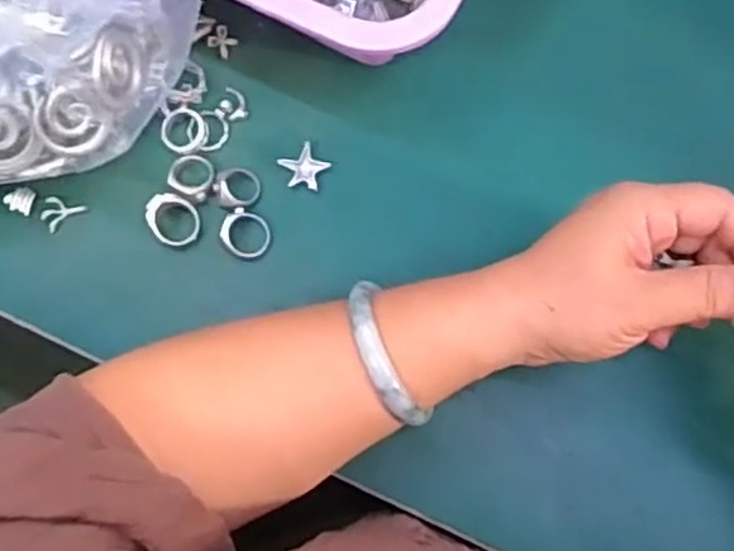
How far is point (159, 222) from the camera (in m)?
0.38
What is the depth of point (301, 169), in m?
0.39
